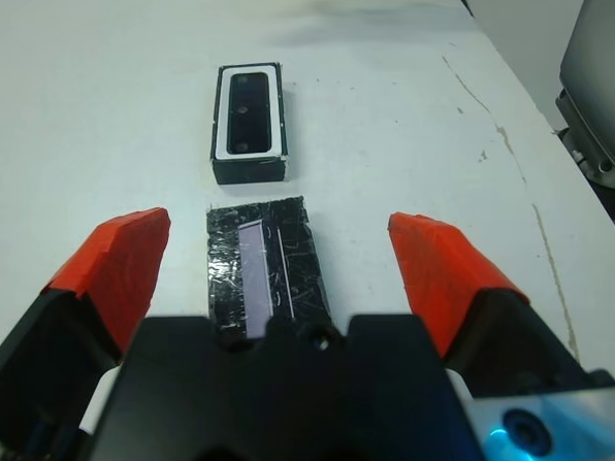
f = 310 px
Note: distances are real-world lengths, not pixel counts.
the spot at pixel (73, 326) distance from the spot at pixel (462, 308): 9.5cm
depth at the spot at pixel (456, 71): 27.5cm
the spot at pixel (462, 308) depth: 8.0cm
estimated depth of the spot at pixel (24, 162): 21.8cm
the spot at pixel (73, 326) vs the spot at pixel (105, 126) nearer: The spot at pixel (73, 326)
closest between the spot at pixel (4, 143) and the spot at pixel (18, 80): The spot at pixel (4, 143)
